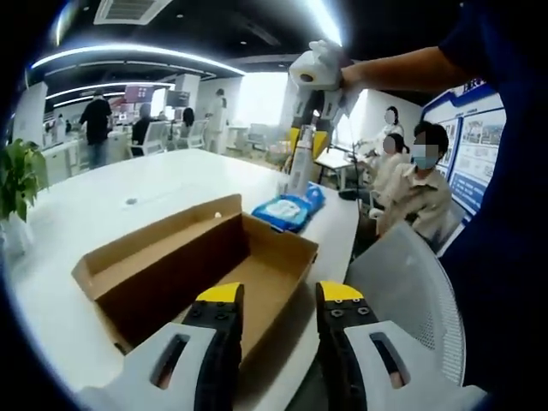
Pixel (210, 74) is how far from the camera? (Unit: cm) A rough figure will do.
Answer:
427 cm from the camera.
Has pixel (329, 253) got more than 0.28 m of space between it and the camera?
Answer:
yes
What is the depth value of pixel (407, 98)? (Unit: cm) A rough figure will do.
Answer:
About 310 cm.
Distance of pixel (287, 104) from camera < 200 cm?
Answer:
no
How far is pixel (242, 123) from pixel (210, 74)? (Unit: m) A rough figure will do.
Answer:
They're about 2.20 m apart.
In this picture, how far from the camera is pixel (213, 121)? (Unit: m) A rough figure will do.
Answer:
Looks like 3.25 m.
